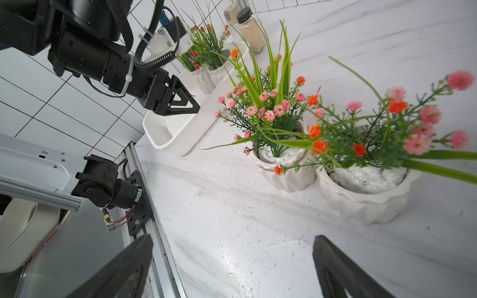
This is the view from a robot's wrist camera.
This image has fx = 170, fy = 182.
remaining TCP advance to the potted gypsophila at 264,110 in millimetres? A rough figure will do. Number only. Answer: 110
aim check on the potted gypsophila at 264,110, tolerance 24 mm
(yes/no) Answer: no
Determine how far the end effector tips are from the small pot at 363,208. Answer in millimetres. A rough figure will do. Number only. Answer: 144
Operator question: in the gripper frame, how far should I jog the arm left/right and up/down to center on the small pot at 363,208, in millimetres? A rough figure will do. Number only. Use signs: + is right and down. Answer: 127, 33
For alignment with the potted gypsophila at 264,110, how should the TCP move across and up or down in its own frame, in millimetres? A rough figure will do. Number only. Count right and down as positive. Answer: 32, -44
